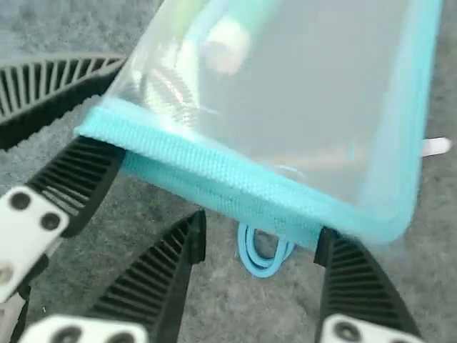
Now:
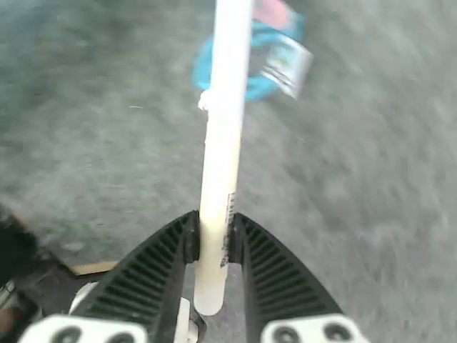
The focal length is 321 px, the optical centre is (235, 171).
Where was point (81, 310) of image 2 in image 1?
on the gripper
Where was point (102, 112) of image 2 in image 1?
hidden
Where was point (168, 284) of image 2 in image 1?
on the gripper
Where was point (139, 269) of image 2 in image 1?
on the gripper
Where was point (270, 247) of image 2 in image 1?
on the gripper
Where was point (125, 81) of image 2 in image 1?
hidden
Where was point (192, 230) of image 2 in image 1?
on the gripper
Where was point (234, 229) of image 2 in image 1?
on the gripper
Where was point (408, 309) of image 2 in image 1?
out of view
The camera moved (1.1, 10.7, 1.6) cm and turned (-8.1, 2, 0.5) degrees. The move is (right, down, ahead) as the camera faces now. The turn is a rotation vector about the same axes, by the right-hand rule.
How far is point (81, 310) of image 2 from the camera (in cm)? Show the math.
In image 1: it moves with the camera, so can't triangulate
Estimated depth ≈ 7.8 cm
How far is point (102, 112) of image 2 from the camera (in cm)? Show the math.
In image 1: hidden, so can't triangulate
Estimated depth ≈ 22.3 cm
